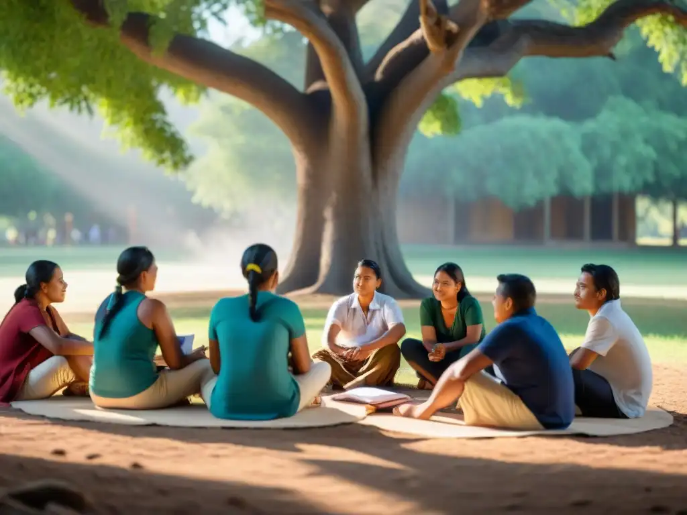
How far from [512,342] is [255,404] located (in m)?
1.71

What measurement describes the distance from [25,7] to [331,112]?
21.1 feet

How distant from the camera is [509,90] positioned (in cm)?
2548

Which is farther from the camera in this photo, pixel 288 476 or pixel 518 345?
pixel 518 345

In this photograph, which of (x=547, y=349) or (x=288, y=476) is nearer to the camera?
(x=288, y=476)

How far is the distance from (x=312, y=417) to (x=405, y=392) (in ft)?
5.61

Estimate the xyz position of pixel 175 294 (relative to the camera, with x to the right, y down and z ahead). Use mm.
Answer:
(-3371, 733, 19344)

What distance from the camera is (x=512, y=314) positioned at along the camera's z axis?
6.11 meters

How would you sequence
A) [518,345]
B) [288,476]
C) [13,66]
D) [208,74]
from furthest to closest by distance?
[208,74] > [13,66] > [518,345] > [288,476]

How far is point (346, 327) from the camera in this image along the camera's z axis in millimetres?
8109

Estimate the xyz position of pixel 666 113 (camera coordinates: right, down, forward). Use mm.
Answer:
(12269, -5466, 36625)

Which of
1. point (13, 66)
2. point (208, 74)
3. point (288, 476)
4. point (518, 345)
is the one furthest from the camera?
point (208, 74)

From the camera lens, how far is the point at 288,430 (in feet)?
20.1

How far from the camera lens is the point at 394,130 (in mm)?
18172

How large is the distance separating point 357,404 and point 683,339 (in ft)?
22.0

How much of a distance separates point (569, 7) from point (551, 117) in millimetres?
7817

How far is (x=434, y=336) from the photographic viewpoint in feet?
25.6

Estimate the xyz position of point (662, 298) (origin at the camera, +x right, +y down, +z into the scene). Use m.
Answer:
(6.14, 0.78, 18.56)

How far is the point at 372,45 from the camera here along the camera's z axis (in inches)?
1625

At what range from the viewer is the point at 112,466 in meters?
4.91

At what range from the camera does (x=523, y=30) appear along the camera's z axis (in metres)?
18.5

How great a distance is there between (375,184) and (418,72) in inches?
102
